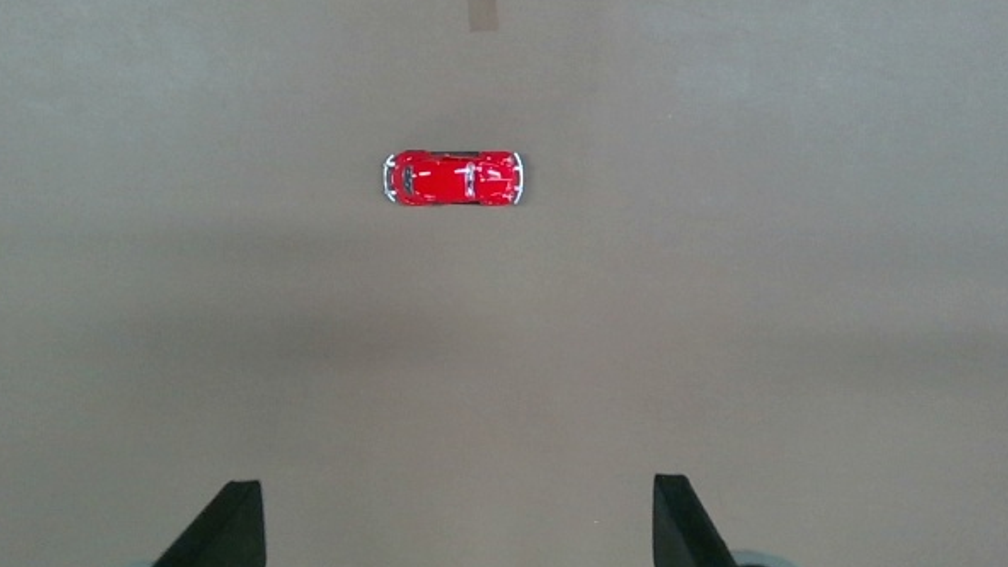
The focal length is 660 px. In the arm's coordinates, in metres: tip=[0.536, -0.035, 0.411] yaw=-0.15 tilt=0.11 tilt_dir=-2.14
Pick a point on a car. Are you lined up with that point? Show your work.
Car: pixel (421, 177)
Spot straight below the gripper: (513, 222)
Offset right in the image ≈ -0.072 m
Offset up in the image ≈ 0.043 m
Image right, in the arm's axes = (cos(yaw), sin(yaw)) = (cos(-0.15), sin(-0.15)) = (0.989, -0.149)
Image up, in the arm's axes = (-sin(yaw), cos(yaw)) = (0.149, 0.989)
Move = offset right * image right + offset up * image up = -0.072 * (0.989, -0.149) + 0.043 * (0.149, 0.989) = (-0.065, 0.053) m
New position = tip + move = (0.536, -0.035) + (-0.065, 0.053) = (0.471, 0.018) m
Distance to move = sqrt((-0.065)^2 + 0.053^2) = 0.084 m
Lined up (within 0.02 m)? 0.084 >= 0.02, so no
